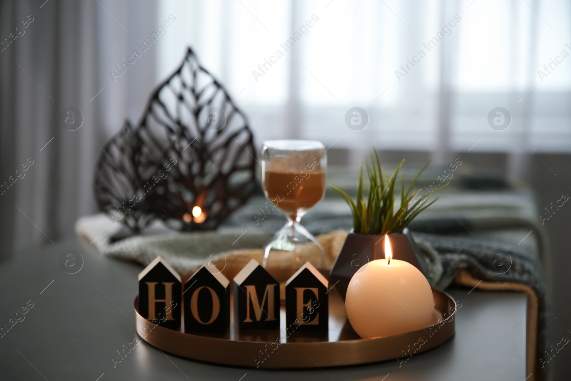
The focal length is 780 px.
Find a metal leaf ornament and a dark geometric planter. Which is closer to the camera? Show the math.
Metal leaf ornament: pixel (178, 158), depth: about 114.7 cm
Dark geometric planter: pixel (373, 252), depth: about 78.7 cm
Depths: 78.7 < 114.7
Answer: dark geometric planter
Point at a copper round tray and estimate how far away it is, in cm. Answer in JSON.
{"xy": [301, 343], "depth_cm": 67.7}
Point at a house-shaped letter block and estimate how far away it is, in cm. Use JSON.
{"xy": [160, 294], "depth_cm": 74.5}
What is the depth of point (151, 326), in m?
0.725
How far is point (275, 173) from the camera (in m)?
0.870
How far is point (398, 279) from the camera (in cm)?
70.8
